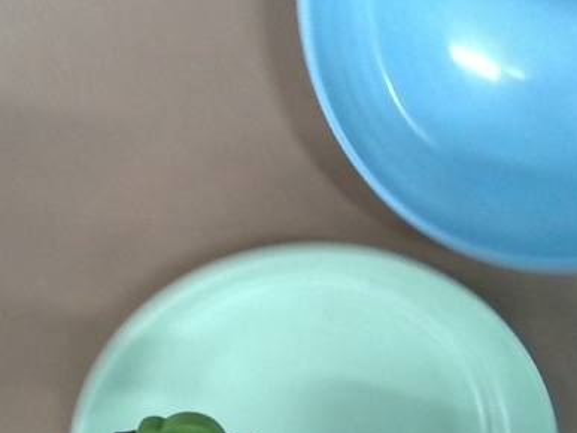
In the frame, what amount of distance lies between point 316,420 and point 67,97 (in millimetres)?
167

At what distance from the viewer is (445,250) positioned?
243 mm

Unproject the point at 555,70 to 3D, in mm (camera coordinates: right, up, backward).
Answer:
(98, 53, -233)

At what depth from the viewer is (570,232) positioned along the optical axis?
0.768 feet

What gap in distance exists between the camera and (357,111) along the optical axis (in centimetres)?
21.6

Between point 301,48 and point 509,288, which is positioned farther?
point 509,288

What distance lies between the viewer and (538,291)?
0.250m

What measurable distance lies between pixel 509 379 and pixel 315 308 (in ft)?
0.273

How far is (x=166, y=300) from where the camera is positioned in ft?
0.741

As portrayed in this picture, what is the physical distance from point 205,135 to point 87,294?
0.269 feet

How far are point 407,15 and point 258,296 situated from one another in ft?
0.389

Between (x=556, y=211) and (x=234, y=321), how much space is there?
0.433 feet

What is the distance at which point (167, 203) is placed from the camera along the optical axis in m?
0.230

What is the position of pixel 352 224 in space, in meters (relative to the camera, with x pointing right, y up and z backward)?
(0.025, -0.004, -0.238)

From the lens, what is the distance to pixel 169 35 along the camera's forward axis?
0.220m

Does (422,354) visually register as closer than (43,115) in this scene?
No

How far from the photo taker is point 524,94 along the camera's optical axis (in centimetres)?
23.3

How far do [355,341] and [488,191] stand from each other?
0.255 feet

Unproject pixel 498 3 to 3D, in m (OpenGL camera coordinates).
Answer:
(0.075, 0.077, -0.227)

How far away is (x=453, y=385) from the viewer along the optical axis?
0.245 m
